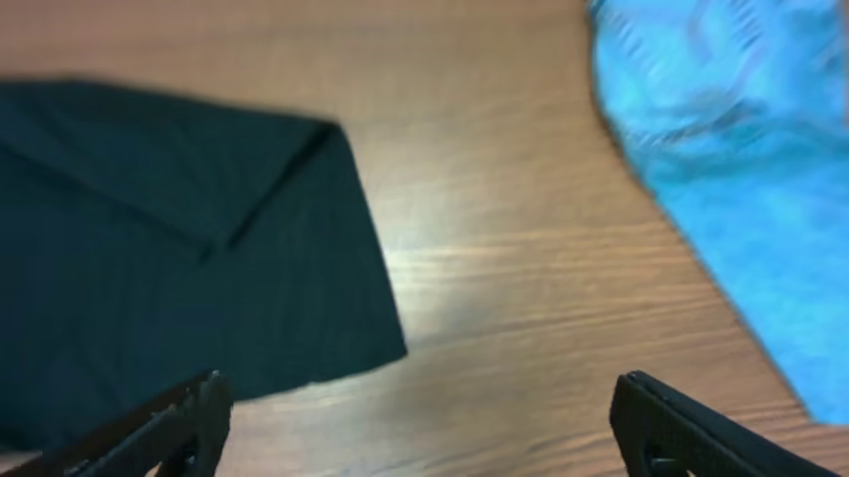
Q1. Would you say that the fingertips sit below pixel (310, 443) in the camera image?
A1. No

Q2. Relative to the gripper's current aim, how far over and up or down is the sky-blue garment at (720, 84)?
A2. Right 263 millimeters, then up 38 millimeters

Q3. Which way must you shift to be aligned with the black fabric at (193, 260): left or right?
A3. Left

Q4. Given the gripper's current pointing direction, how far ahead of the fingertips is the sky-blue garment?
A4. 328 millimeters

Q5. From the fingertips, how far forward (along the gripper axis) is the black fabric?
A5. 234 millimeters

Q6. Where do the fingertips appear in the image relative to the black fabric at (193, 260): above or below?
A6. Below

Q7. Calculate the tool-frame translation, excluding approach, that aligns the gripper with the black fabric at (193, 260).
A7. Left 186 millimeters, then down 90 millimeters

